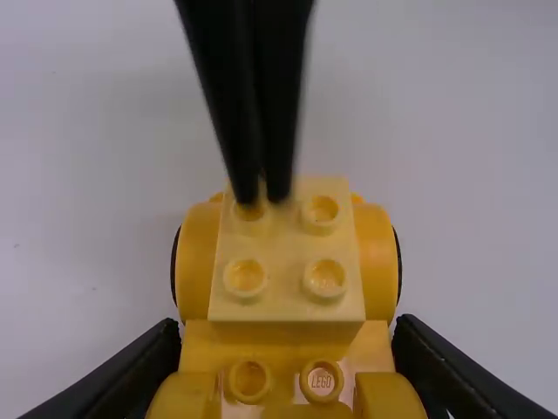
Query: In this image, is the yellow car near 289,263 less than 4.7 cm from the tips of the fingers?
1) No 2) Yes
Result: 2) Yes
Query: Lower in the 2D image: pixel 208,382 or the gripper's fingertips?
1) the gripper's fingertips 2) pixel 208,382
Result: 2) pixel 208,382
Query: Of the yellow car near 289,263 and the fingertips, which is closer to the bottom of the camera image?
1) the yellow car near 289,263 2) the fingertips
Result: 2) the fingertips
